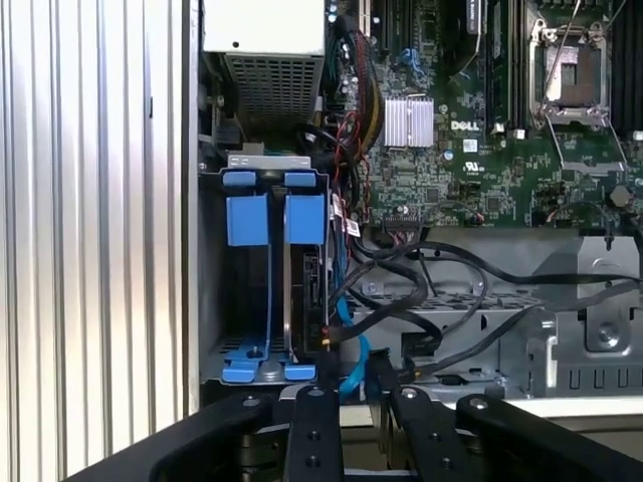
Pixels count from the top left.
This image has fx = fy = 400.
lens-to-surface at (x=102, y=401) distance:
35 centimetres
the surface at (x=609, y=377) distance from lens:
29 centimetres
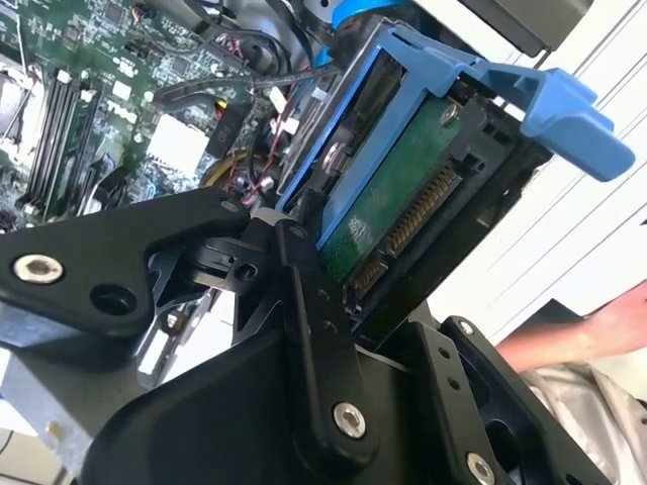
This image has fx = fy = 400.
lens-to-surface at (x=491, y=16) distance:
18 centimetres
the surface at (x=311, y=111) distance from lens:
28 centimetres
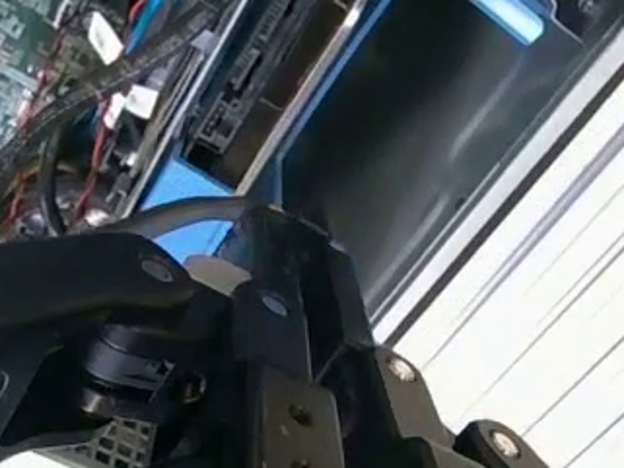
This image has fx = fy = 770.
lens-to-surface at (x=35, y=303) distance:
9 centimetres
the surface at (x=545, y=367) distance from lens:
41 centimetres
